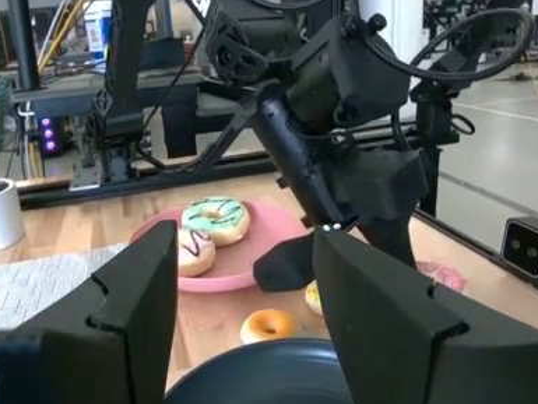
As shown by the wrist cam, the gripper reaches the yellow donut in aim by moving down.
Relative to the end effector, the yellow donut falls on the right.
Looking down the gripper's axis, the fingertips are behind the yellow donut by 20.1 cm.
